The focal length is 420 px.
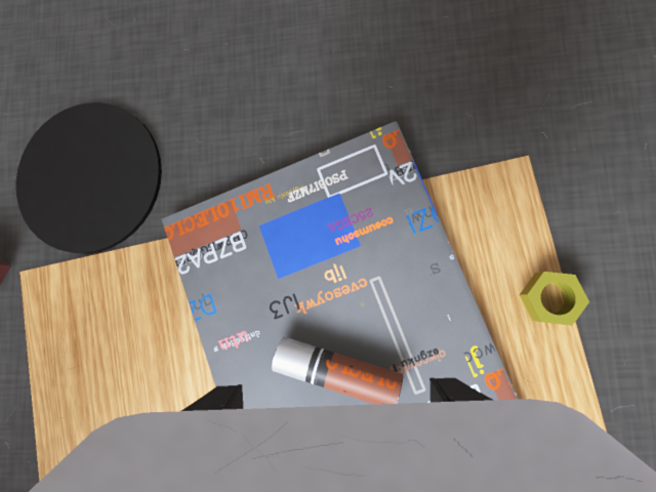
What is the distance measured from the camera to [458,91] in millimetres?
247

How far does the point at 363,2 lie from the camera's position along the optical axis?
0.858 feet

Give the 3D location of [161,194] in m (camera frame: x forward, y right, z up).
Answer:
(0.263, -0.104, 0.032)

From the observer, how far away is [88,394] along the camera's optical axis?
252 mm

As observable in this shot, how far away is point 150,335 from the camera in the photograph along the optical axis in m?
0.251

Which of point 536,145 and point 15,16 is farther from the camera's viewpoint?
point 15,16

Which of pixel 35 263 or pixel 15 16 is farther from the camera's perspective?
pixel 15 16

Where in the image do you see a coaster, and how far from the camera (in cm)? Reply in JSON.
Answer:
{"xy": [88, 178], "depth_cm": 26.6}

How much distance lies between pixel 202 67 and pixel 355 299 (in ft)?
0.583

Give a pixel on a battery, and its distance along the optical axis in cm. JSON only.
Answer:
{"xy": [337, 372], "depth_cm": 20.8}

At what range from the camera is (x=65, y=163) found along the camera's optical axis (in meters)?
0.270

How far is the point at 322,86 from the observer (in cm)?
25.8

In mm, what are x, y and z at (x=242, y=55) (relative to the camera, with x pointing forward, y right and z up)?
(268, -54, 121)

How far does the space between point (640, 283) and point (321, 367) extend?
173 millimetres

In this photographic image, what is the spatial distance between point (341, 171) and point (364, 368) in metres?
0.108

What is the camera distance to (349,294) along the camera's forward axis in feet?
0.754

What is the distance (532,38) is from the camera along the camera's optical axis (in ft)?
0.804

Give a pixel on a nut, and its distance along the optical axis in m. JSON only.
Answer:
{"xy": [568, 290], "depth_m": 0.217}

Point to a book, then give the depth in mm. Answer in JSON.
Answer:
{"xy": [332, 277], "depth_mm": 232}

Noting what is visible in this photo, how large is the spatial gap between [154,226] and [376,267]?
0.140m

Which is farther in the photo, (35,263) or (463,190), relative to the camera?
(35,263)
